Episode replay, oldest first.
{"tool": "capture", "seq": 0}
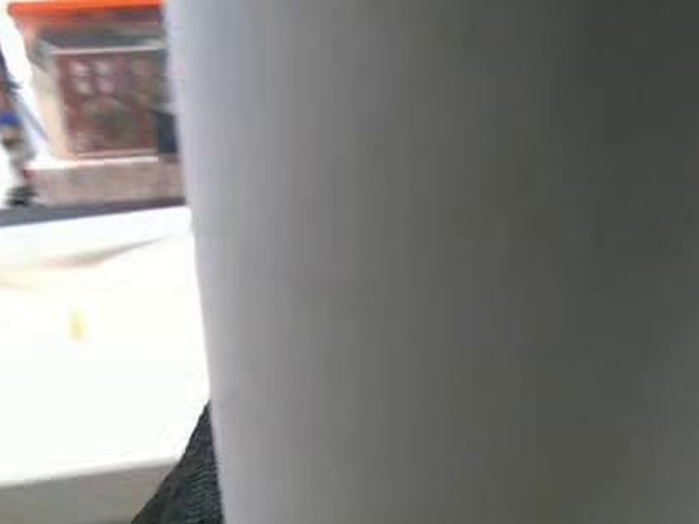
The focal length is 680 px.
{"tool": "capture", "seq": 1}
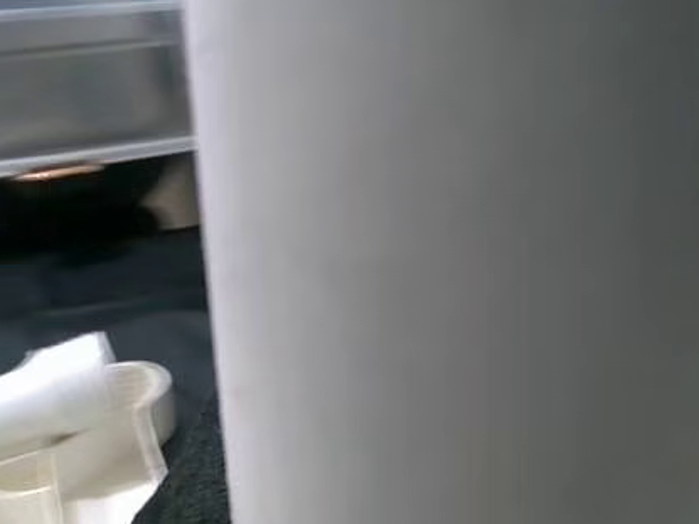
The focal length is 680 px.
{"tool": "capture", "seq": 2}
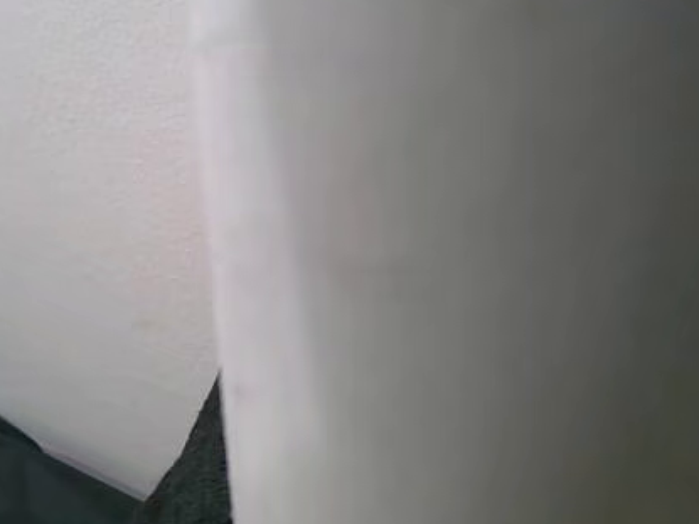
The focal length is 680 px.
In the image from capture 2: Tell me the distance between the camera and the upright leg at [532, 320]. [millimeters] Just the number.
50
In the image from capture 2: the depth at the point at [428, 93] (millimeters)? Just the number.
46
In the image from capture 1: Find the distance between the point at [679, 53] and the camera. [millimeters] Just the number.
39
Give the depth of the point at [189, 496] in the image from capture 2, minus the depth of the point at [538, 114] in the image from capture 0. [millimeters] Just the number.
29
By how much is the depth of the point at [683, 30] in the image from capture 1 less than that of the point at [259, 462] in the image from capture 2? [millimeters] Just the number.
26
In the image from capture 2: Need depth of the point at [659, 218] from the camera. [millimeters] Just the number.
48
